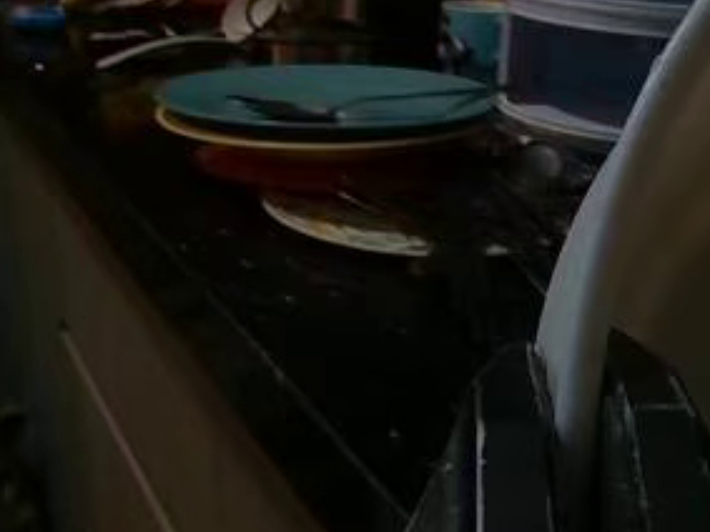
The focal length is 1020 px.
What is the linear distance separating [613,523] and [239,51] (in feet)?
3.349

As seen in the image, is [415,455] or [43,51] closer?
[415,455]

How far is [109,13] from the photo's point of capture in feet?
4.120

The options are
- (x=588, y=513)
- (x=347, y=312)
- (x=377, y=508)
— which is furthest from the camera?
(x=347, y=312)

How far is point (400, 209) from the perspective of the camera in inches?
21.44

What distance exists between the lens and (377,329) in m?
0.426

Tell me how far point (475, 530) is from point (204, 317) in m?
0.385

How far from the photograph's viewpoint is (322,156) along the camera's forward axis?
1.815 ft

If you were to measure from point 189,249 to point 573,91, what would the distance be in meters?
0.390

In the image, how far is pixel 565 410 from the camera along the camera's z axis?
0.280 ft

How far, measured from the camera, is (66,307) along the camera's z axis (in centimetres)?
88.9

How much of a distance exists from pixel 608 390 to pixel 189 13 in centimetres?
125.2

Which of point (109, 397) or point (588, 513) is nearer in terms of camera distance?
point (588, 513)

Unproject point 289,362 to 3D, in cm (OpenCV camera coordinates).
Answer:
(-2.4, 3.6, 39.8)

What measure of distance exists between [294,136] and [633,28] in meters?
0.311

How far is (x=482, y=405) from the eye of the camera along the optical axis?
0.084 m

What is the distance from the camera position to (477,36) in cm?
93.3

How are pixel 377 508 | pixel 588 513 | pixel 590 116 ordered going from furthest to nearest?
pixel 590 116
pixel 377 508
pixel 588 513

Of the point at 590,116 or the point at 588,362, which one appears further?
the point at 590,116

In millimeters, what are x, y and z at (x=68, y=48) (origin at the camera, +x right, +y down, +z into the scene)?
(-285, -220, 1051)

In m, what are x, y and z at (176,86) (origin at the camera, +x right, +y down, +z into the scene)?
(-0.114, -0.118, 0.672)

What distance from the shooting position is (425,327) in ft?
1.400
